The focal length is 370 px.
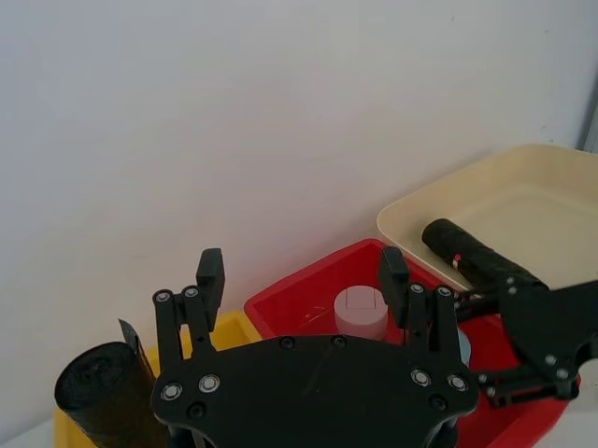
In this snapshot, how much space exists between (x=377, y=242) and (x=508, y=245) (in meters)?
0.210

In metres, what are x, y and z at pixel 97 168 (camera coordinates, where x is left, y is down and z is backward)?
(0.178, -0.053, -0.322)

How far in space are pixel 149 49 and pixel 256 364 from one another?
0.296m

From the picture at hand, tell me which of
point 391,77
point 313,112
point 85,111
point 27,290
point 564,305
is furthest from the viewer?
point 391,77

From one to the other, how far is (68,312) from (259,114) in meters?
0.275

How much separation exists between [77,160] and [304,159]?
0.228 metres

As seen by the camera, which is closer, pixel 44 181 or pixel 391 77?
pixel 44 181

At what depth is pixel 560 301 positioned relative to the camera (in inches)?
9.10

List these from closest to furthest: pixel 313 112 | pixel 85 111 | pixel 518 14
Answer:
pixel 85 111, pixel 313 112, pixel 518 14

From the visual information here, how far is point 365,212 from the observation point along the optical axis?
20.47 inches

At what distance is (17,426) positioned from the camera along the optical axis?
0.380 m

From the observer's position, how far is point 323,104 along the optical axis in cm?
41.1

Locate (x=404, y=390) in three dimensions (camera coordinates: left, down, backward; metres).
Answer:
(-0.027, 0.043, -0.096)

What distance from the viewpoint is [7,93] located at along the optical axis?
0.885 ft

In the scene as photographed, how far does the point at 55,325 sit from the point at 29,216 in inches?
4.65

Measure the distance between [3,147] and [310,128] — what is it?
0.281 metres

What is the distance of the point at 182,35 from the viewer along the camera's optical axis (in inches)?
12.27

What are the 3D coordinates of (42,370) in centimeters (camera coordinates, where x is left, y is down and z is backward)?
(26.3, 14.5, -37.3)

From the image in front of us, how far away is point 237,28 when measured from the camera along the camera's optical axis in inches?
13.07

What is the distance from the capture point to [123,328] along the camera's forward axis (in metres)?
0.249

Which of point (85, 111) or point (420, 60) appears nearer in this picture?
point (85, 111)

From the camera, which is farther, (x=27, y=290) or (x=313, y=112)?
(x=313, y=112)

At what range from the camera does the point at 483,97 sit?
1.782 ft
